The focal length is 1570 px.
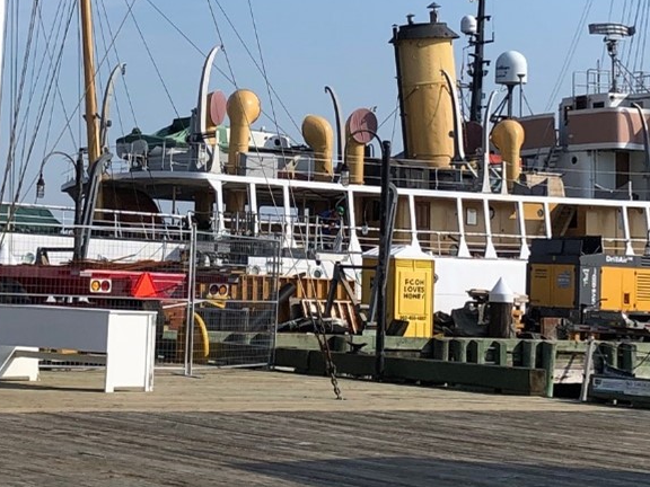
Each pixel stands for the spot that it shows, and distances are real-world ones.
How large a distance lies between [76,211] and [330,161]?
38.1 feet

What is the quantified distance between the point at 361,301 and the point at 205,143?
8.55 m

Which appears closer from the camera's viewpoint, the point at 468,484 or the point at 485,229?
the point at 468,484

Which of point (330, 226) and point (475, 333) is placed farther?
point (330, 226)

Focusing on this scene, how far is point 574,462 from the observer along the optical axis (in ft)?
37.7

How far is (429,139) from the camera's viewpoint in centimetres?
4871

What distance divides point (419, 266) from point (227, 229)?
9.25 m

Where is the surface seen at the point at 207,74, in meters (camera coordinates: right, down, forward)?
(-3.15, -4.51, 41.63)

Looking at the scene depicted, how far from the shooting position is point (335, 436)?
12.9 meters

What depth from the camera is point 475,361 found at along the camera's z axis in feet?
85.3

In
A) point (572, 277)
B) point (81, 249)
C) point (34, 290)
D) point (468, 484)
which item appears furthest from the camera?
point (572, 277)

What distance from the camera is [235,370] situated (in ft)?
72.2

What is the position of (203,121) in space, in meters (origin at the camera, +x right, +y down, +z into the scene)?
(-3.23, -3.25, 41.43)

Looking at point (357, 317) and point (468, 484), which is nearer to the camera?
point (468, 484)

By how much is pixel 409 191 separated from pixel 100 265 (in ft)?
64.6

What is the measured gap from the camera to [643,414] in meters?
17.5

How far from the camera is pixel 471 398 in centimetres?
1867

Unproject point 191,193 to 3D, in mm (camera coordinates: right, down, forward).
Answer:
(-3655, -1372, 42669)

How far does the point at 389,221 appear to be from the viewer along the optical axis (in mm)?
22533

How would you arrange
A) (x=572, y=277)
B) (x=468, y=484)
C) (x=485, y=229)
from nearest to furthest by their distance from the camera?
(x=468, y=484) < (x=572, y=277) < (x=485, y=229)

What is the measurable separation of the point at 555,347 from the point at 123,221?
66.4 feet

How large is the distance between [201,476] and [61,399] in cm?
582

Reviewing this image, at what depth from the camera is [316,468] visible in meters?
10.4
